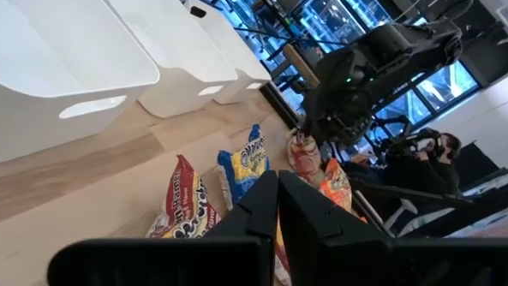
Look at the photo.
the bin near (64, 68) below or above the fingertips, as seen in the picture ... above
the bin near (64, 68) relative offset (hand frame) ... left 202 millimeters / up 24 millimeters / forward 190 millimeters
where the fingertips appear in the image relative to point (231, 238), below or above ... above
